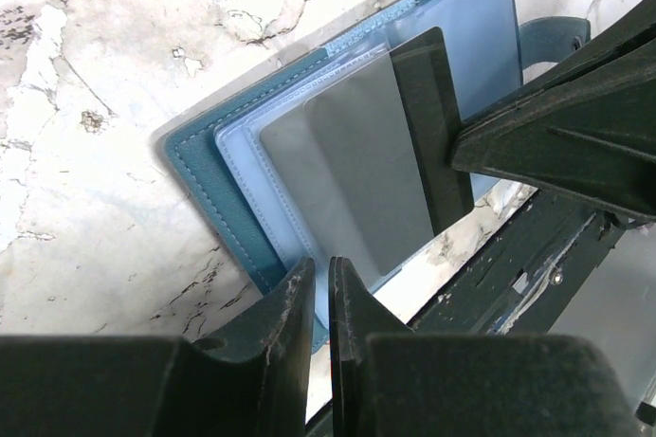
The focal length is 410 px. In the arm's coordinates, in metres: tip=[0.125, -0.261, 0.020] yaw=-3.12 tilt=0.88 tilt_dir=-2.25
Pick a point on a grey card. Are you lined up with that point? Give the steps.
Grey card: at (338, 145)
Where the gripper would land, going straight down: (307, 258)
Error right in the picture ≈ 0.005 m
Error up in the picture ≈ 0.043 m
Picture right, in the arm's axes = (cos(yaw), sin(yaw)) = (cos(-3.12), sin(-3.12)) = (-1.000, -0.022)
Picture up, in the arm's axes = (-sin(yaw), cos(yaw)) = (0.022, -1.000)
Move = error right × picture right + error up × picture up = 0.005 × (-1.000, -0.022) + 0.043 × (0.022, -1.000) = (-0.004, -0.043) m
Goal = tip + move = (0.125, -0.261) + (-0.004, -0.043) = (0.121, -0.304) m
Length of the move = √((-0.004)² + (-0.043)²) = 0.043 m
Lined up (within 0.02 m)? 0.043 ≥ 0.02, so no
